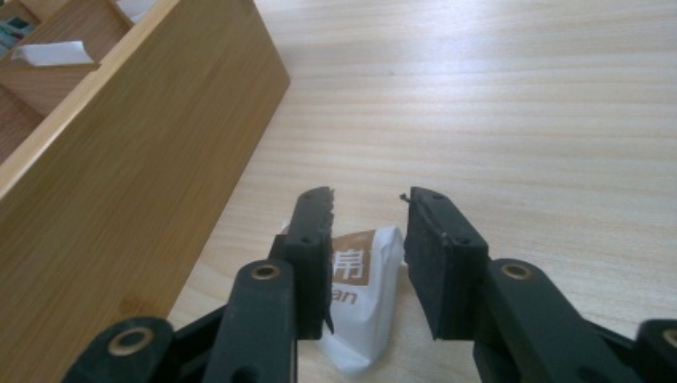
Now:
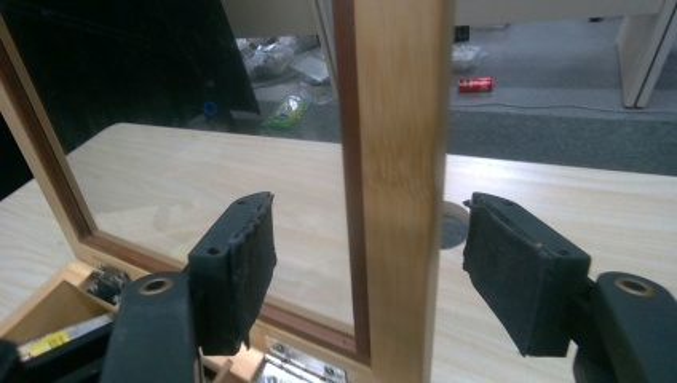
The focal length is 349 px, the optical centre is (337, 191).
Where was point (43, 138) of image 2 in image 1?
out of view
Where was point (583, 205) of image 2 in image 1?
out of view
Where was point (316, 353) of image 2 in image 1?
out of view
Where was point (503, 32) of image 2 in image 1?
out of view
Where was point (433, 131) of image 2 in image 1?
moved
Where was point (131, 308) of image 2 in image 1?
on the gripper
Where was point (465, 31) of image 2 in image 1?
out of view
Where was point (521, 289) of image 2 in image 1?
on the gripper
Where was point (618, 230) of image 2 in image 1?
out of view
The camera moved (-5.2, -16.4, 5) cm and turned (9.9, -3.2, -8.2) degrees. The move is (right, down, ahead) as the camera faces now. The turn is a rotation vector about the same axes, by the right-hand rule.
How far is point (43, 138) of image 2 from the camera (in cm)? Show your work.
In image 1: out of view, so can't triangulate
Depth by eye ≈ 18.1 cm
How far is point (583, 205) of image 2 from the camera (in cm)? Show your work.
In image 1: out of view, so can't triangulate
Depth by eye ≈ 25.2 cm
